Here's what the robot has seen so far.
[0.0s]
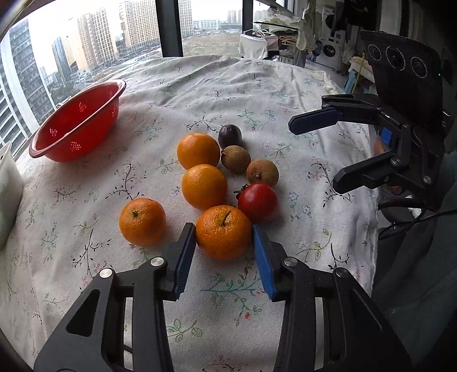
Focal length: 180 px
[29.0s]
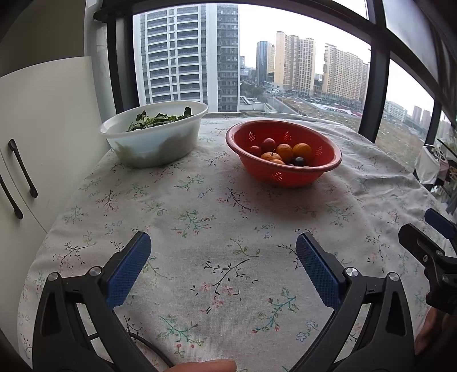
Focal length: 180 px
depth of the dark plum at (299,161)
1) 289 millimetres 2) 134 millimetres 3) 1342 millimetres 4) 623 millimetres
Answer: 1
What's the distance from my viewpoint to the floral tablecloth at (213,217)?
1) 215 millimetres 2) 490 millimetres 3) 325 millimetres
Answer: 1
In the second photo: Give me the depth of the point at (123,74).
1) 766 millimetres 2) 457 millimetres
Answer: 2
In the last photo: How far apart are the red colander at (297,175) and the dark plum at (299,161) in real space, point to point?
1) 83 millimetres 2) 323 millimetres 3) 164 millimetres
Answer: 1
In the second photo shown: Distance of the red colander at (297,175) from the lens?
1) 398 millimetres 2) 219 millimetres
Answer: 2
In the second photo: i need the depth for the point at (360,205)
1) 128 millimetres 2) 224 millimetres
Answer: 2
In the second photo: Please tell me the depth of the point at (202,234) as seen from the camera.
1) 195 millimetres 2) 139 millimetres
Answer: 1
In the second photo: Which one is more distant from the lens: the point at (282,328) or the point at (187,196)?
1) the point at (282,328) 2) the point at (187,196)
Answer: 2
